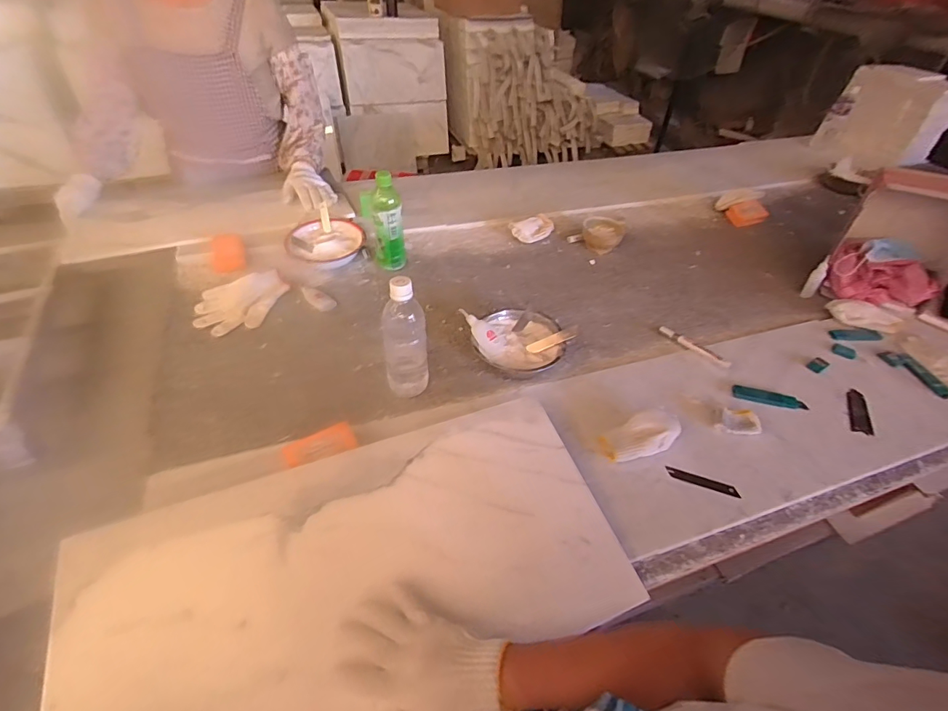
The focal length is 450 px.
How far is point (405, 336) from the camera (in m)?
0.66
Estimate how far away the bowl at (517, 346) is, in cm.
80.4
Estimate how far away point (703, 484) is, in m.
0.65
